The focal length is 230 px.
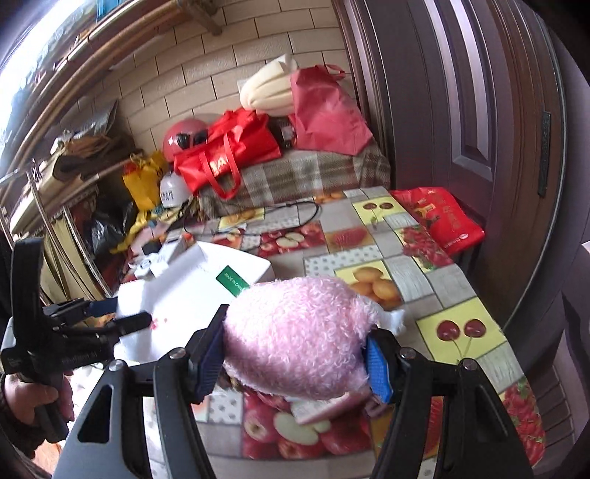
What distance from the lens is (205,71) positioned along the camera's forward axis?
788mm

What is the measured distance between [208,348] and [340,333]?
49 mm

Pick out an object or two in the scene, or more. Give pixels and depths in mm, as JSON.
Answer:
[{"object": "fluffy pink plush toy", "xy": [295, 335], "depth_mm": 81}, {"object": "fruit-print cloth", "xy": [383, 258], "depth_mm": 423}, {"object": "red bag", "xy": [443, 217], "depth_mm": 621}, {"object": "red helmet", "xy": [184, 137], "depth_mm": 779}, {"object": "box", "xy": [191, 291], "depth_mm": 462}, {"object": "folded blanket", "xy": [295, 177], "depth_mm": 781}]

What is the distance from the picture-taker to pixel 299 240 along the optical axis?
537mm

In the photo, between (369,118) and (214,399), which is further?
(369,118)

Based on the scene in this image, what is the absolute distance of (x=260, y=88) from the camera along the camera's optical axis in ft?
2.181

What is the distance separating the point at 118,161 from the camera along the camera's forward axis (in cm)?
77.8

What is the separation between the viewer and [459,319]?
0.266 metres

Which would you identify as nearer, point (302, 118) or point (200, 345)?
point (200, 345)

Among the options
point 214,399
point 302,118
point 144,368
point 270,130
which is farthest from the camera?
point 270,130

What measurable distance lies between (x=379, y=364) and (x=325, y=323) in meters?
0.026

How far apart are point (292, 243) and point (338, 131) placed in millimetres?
413

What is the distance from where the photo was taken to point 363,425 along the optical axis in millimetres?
197

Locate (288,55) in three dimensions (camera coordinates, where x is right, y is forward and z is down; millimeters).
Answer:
(-18, 680, -799)

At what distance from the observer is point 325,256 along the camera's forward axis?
46.9 centimetres

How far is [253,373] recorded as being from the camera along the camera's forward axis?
0.266 ft

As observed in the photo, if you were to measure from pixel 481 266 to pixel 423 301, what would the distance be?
43.8 centimetres

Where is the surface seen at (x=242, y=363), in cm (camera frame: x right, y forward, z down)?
(-2.1, 8.2, 4.6)
